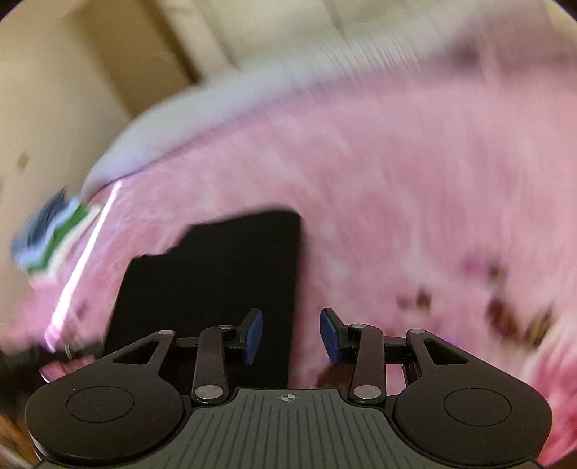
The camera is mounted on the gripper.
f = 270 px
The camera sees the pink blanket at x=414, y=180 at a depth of 30.6 centimetres.
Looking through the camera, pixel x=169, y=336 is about 8.6 centimetres away.
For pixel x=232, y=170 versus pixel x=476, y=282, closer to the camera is pixel x=476, y=282.
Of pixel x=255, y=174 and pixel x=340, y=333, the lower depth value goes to pixel x=340, y=333.
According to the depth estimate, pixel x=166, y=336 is 8.5 centimetres from the camera.
